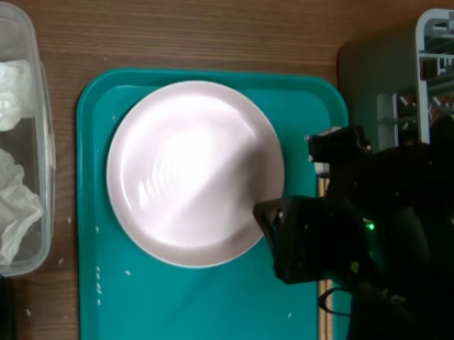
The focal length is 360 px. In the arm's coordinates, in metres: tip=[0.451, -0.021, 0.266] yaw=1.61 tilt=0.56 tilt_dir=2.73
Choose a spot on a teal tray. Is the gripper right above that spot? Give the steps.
Teal tray: pixel (219, 315)
Where the gripper would land: (108, 213)
Offset right in the image ≈ 0.119 m
Offset up in the image ≈ -0.111 m
Image right, in the arm's axes = (cos(yaw), sin(yaw)) = (cos(1.61), sin(1.61)) = (-0.039, 0.999)
Image up, in the arm's axes = (-sin(yaw), cos(yaw)) = (-0.999, -0.039)
Move = offset right × image right + offset up × image up = 0.119 × (-0.039, 0.999) + (-0.111) × (-0.999, -0.039) = (0.106, 0.123) m
Goal = tip + move = (0.451, -0.021) + (0.106, 0.123) = (0.557, 0.102) m
Distance to move = √(0.106² + 0.123²) = 0.162 m
Lined up (within 0.02 m)? 0.162 ≥ 0.02, so no
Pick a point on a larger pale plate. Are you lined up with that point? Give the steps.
Larger pale plate: pixel (195, 167)
Where the gripper would land: (108, 213)
Offset right in the image ≈ 0.089 m
Offset up in the image ≈ 0.047 m
Image right, in the arm's axes = (cos(yaw), sin(yaw)) = (cos(1.61), sin(1.61)) = (-0.039, 0.999)
Image up, in the arm's axes = (-sin(yaw), cos(yaw)) = (-0.999, -0.039)
Move = offset right × image right + offset up × image up = 0.089 × (-0.039, 0.999) + 0.047 × (-0.999, -0.039) = (-0.050, 0.087) m
Goal = tip + move = (0.451, -0.021) + (-0.050, 0.087) = (0.401, 0.066) m
Distance to move = √((-0.050)² + 0.087²) = 0.100 m
Lined up (within 0.02 m)? 0.100 ≥ 0.02, so no
